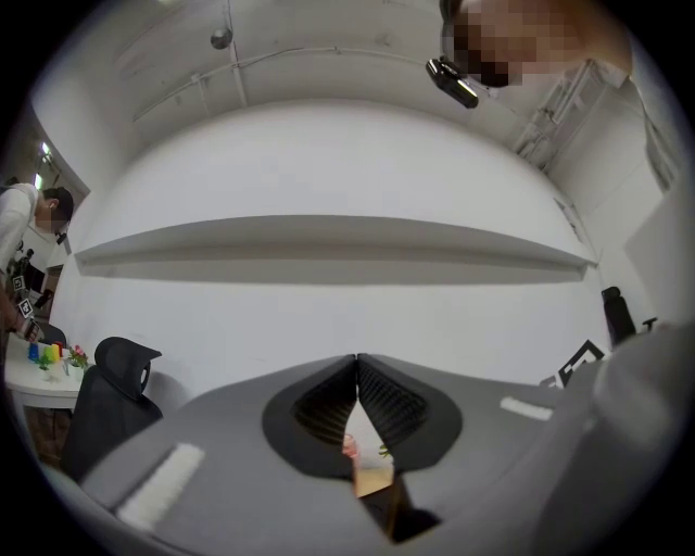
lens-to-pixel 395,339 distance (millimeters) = 478
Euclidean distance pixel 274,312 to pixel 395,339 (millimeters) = 387
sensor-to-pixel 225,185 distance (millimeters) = 467
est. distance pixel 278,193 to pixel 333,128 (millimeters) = 541
